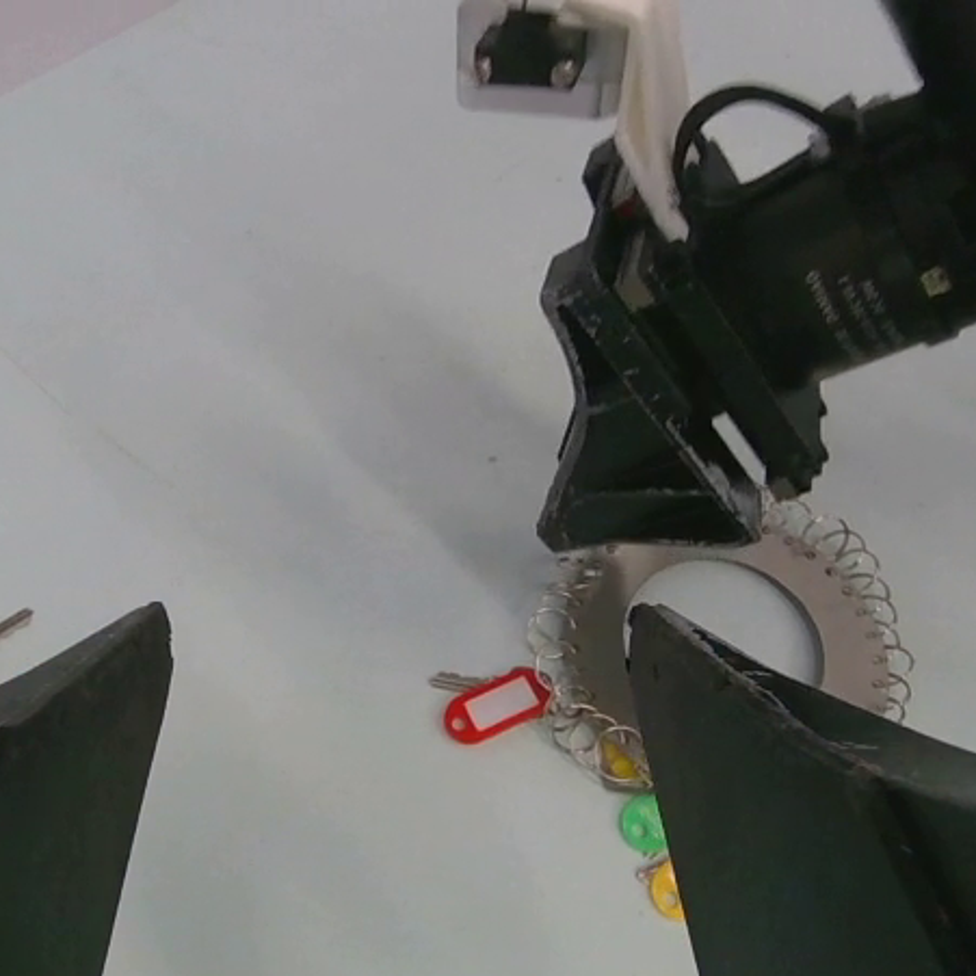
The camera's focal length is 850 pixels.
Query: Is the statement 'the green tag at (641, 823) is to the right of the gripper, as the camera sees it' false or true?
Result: true
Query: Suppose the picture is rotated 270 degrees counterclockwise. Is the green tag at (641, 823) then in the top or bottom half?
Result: bottom
